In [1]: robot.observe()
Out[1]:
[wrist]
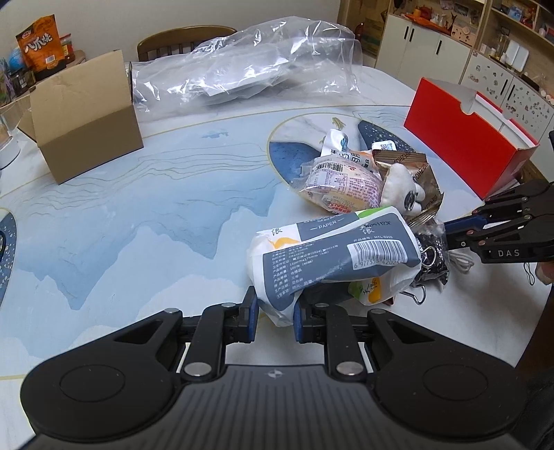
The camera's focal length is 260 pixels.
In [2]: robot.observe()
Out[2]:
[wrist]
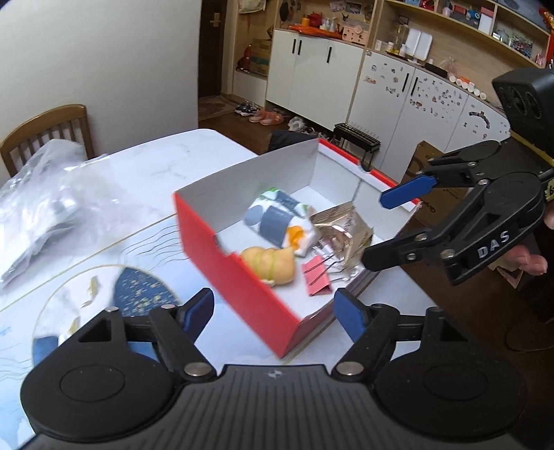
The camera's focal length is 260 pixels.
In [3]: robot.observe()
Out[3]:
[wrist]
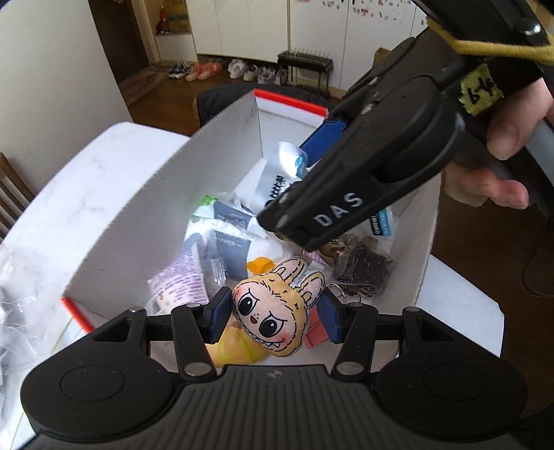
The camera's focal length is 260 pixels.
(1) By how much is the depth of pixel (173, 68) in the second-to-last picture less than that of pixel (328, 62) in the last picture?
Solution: 40.5cm.
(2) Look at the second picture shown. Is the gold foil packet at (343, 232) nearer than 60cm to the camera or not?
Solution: Yes.
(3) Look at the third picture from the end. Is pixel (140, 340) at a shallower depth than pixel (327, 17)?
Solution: Yes.
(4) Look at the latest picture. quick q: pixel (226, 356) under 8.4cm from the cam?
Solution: No.
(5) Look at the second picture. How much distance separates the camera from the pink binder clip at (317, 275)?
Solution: About 33.7cm.
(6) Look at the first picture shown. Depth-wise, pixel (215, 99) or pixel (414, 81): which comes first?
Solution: Pixel (215, 99).
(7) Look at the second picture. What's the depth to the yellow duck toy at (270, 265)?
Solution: About 31.1cm.
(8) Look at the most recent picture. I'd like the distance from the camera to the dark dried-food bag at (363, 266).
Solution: About 20.5cm.
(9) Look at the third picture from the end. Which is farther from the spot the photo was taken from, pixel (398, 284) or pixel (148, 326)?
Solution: Pixel (398, 284).
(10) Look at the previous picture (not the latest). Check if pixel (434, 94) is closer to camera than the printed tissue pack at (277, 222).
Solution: No.
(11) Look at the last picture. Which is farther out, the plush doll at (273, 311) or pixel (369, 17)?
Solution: Pixel (369, 17).
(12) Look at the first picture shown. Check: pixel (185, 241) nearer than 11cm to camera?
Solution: No.
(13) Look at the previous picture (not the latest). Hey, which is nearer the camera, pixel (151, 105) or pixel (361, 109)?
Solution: Pixel (151, 105).
